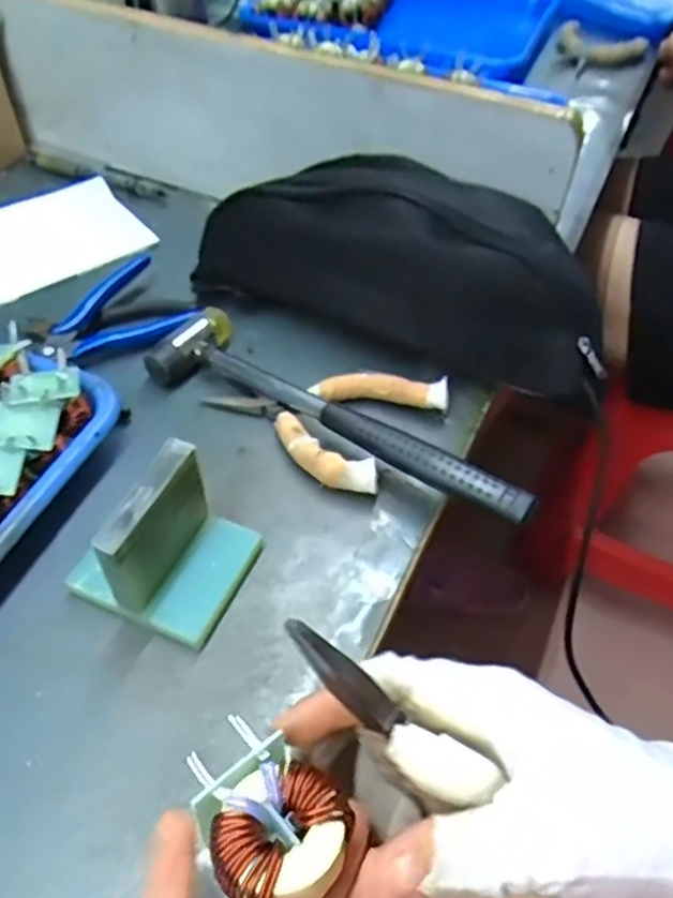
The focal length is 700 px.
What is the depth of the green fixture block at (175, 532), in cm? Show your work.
Edges: (196, 447), (95, 604)
Actual span ≈ 8.8 cm
Apparent span = √((196 − 95)² + (604 − 447)²) = 187 px
Depth = focal length × actual span ÷ apparent span = 700 × 8.8 ÷ 187 = 32.9 cm
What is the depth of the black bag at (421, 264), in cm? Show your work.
Edges: (207, 216), (601, 351)
Actual span ≈ 27.8 cm
Apparent span = √((601 − 207)² + (351 − 216)²) = 416 px
Depth = focal length × actual span ÷ apparent span = 700 × 27.8 ÷ 416 = 46.8 cm
